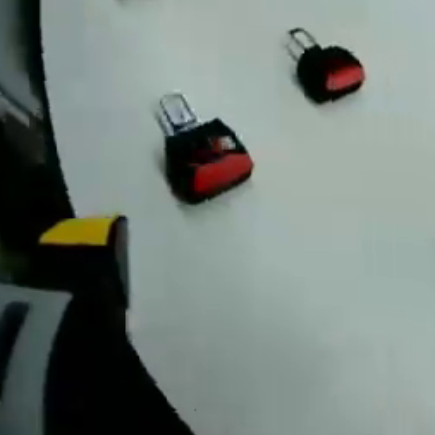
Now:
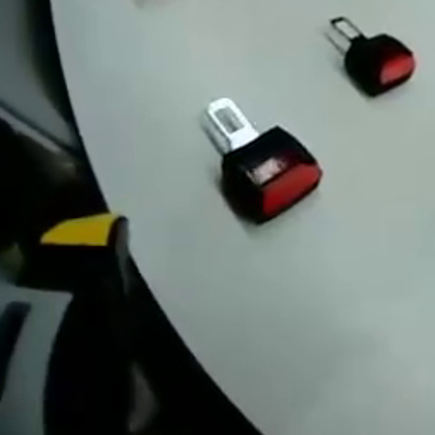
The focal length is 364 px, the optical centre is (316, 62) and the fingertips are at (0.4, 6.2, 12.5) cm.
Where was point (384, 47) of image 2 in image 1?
[334, 57]
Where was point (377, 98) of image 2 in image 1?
[325, 105]
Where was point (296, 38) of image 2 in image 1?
[258, 47]
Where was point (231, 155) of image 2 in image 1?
[172, 139]
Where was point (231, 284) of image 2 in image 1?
[171, 265]
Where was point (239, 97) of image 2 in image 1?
[193, 93]
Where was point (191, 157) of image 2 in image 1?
[142, 141]
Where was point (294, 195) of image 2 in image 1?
[226, 180]
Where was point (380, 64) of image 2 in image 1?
[327, 72]
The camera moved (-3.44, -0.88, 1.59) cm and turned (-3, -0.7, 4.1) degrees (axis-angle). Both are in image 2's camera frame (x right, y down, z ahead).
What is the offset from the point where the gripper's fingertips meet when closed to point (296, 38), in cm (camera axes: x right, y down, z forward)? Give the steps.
Match in image 1: (258, 47)
Lens distortion: small
Corrected for the turn = (258, 47) rotated by (3, 0.7, -4.1) degrees = (261, 32)
Disparity in x = 261 - 296 = -35 px
Pixels from centre = 261 - 316 = -55 px
Depth = (focal length · move right - pixels from centre · move ahead) / disparity = (364 · (-3.44) - (-55) · 1.59) / (-35) = (-1252.16 - (-87.45)) / (-35) = -1164.71 / (-35) = 33.3 cm
Right of the camera = (x - centre x) · depth / focal length = (296 - 316) · 33.3 / 364 = -1.8 cm
Down from the camera = (y - centre y) · depth / focal length = (38 - 62) · 33.3 / 364 = -2.2 cm
Offset = (right, down, depth) - fingertips = (-1.8, -2.2, 33.3) - (0.4, 6.2, 12.5) = (-2.2, -8.4, 20.8) cm
Is that point where the fingertips would close? no
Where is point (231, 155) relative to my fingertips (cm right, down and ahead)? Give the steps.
Match in image 1: (172, 139)
Lens distortion: too large to triangulate
Depth ≈ 20.8 cm
Right of the camera ≈ -5.1 cm
Down from the camera ≈ 5.5 cm
Offset = (right, down, depth) - fingertips = (-5.1, 5.5, 20.8) - (0.4, 6.2, 12.5) = (-5.5, -0.7, 8.3) cm
Is that point where the fingertips would close? no
